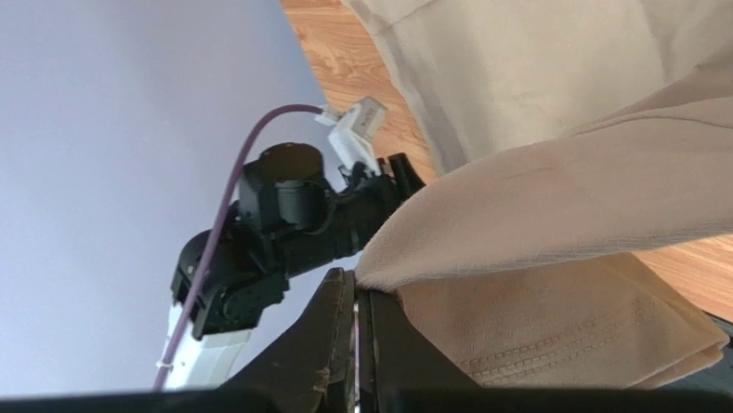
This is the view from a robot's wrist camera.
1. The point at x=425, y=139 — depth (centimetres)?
66.5 centimetres.
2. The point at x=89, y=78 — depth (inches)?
30.3 inches.
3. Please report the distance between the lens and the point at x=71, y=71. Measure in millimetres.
758 millimetres.
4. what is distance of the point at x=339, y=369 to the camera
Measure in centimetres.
8.1 centimetres.
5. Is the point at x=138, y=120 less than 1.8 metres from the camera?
Yes.
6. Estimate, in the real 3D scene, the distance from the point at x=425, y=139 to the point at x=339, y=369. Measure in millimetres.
596 millimetres.
